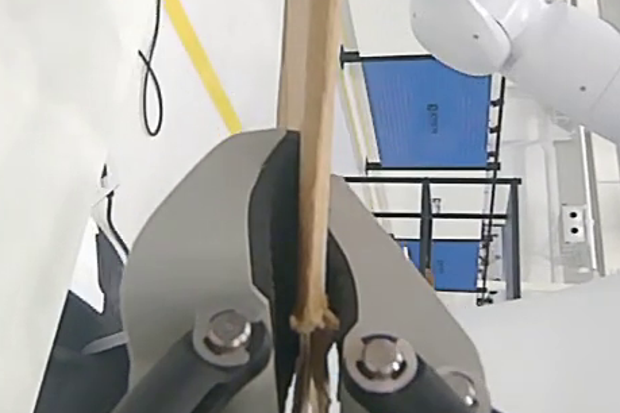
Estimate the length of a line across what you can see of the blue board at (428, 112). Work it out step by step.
True size ~ 77.3 cm
Opposite edges: (372, 111), (488, 114)
Size in pixels = sqrt((488 - 372)**2 + (114 - 111)**2) = 116 px
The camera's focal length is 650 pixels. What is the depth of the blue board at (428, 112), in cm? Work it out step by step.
Depth = focal length * true size / size in pixels = 650 * 77.3 / 116 = 433.1 cm
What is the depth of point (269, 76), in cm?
290.7
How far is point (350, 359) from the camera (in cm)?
8.9
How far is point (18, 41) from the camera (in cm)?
41.1
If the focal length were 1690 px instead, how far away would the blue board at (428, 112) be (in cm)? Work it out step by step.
Depth = focal length * true size / size in pixels = 1690 * 77.3 / 116 = 1126.2 cm
